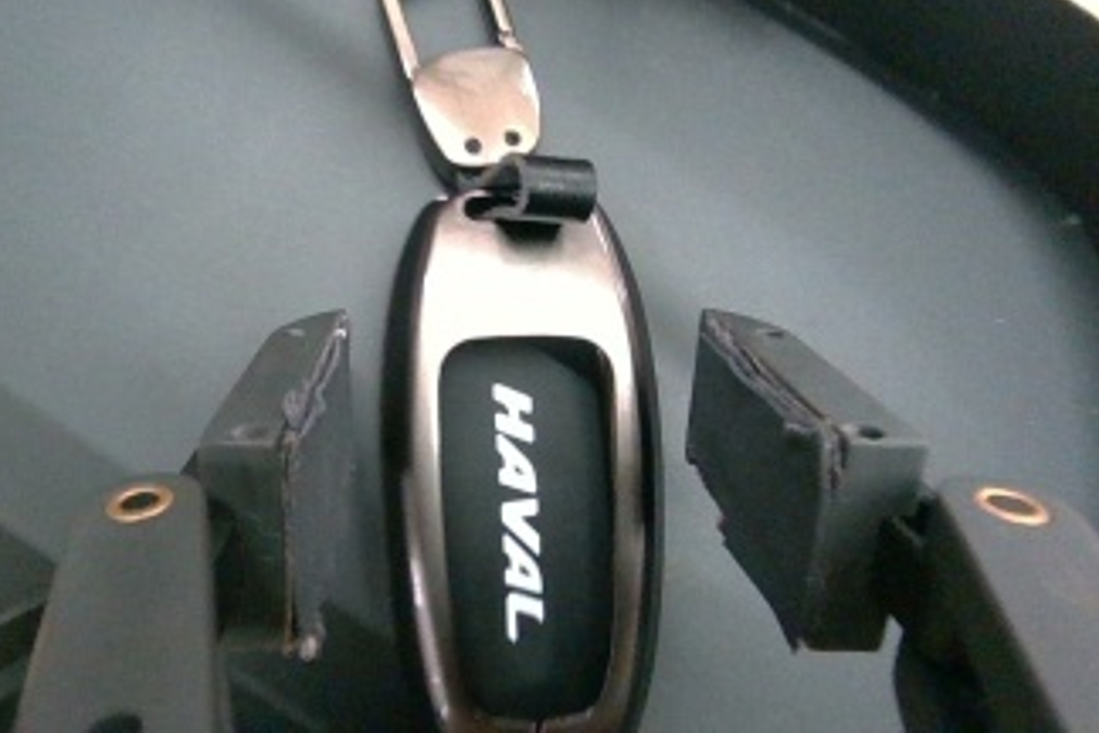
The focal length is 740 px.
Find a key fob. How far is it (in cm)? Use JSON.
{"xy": [524, 385], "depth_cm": 9.2}
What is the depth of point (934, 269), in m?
0.133
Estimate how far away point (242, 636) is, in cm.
7.2
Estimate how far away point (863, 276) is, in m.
0.132
